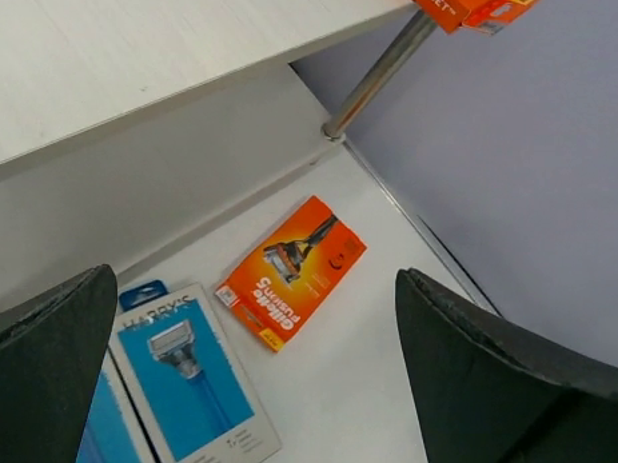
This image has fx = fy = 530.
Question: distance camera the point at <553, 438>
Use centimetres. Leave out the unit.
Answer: 7.0

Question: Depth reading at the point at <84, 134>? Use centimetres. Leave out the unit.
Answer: 23.1

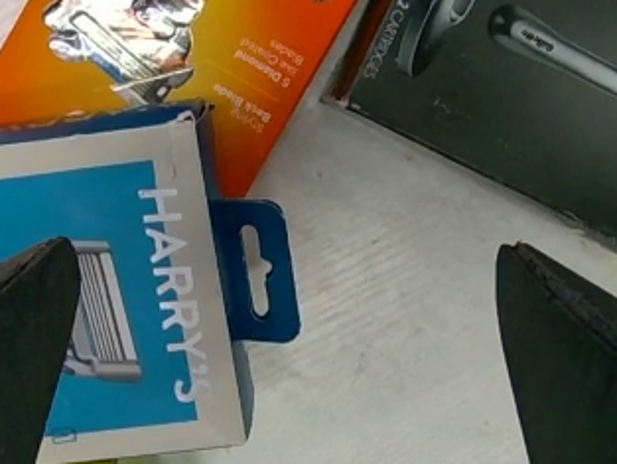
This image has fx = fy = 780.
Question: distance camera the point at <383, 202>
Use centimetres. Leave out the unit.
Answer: 31.3

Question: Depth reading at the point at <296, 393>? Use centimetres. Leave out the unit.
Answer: 32.4

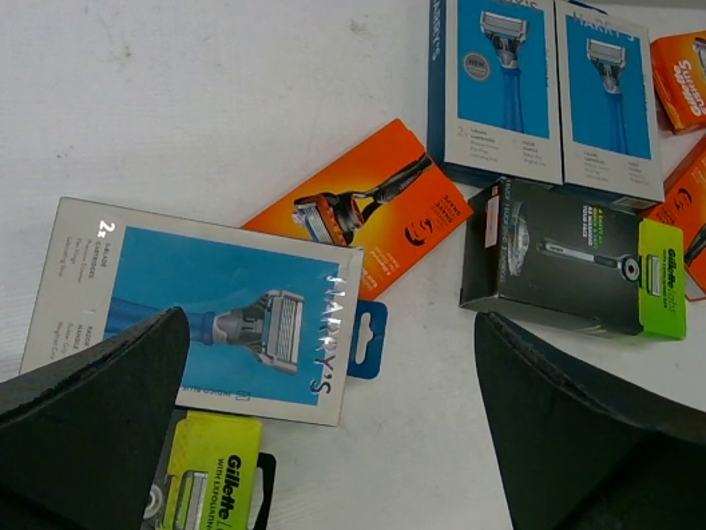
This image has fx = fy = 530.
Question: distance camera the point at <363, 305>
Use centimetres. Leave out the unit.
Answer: 34.6

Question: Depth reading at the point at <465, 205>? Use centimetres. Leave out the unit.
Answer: 42.3

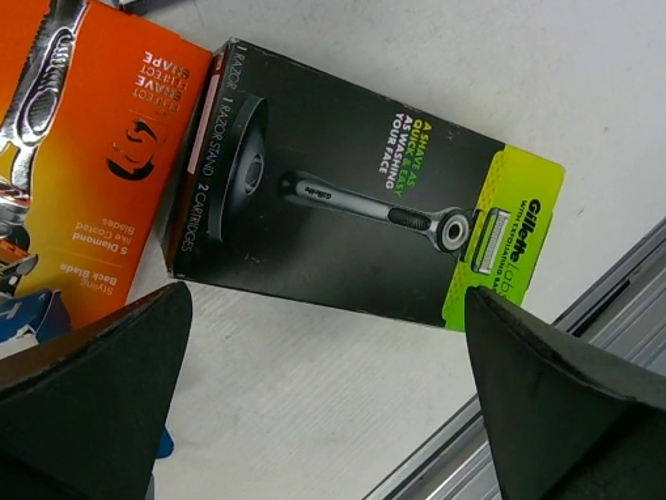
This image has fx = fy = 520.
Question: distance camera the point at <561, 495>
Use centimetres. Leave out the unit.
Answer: 8.5

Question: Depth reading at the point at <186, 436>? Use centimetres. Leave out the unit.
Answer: 28.2

